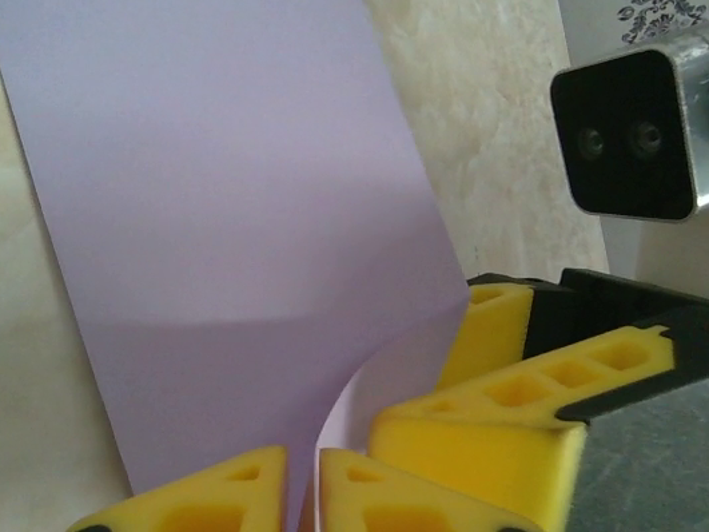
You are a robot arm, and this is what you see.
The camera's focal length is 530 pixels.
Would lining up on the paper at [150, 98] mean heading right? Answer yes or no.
No
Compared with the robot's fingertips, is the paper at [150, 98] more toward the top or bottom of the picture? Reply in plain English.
The paper at [150, 98] is nearer the top of the picture than the robot's fingertips.
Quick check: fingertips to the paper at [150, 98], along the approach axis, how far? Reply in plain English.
The fingertips would come level with the paper at [150, 98] after a forward move of 7.7 centimetres.
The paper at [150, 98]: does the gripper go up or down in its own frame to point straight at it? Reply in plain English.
In the gripper frame, pointing straight at the paper at [150, 98] requires the gripper to move up.
